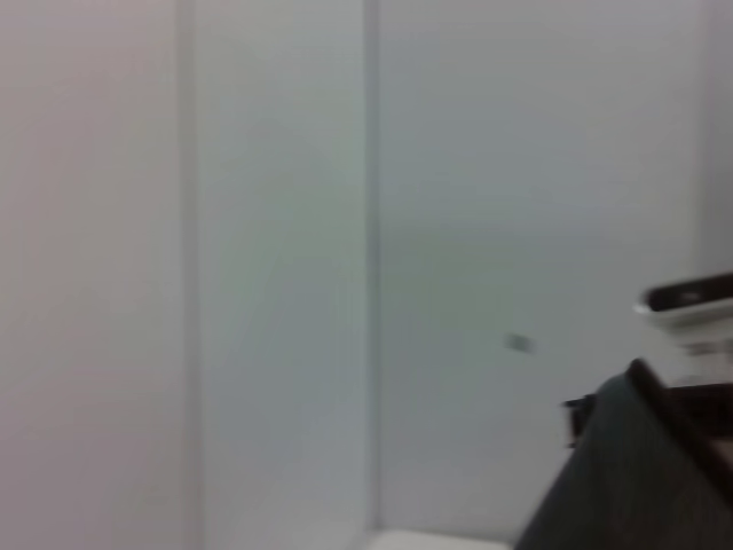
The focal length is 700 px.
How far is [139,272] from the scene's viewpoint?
50.7 centimetres

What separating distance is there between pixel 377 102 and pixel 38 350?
1.928 ft

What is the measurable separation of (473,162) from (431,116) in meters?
0.080

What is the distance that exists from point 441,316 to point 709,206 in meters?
0.342

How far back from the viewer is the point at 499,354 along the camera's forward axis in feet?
2.956

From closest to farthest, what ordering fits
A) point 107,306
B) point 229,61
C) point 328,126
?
point 107,306 < point 229,61 < point 328,126

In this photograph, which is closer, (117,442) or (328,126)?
(117,442)

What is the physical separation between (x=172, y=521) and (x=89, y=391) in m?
0.149

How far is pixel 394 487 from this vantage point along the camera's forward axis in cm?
94.6

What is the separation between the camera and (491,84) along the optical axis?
87.0 cm

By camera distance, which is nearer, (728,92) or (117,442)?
(117,442)

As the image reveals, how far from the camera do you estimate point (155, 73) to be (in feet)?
1.713

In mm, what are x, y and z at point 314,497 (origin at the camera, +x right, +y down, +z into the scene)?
(-50, 246, 783)

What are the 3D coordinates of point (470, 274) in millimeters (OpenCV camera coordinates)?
(144, -5, 901)

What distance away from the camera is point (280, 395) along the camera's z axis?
705 millimetres

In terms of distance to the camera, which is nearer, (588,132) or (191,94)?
(191,94)

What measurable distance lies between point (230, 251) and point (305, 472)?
0.925 ft

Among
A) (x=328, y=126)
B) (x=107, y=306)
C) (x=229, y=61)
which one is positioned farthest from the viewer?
(x=328, y=126)

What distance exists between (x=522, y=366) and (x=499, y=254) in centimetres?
14.6

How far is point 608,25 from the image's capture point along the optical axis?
0.830m

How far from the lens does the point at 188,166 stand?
558 mm

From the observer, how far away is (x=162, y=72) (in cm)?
52.9

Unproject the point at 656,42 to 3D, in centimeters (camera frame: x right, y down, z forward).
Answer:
(34.6, -27.4, 82.0)
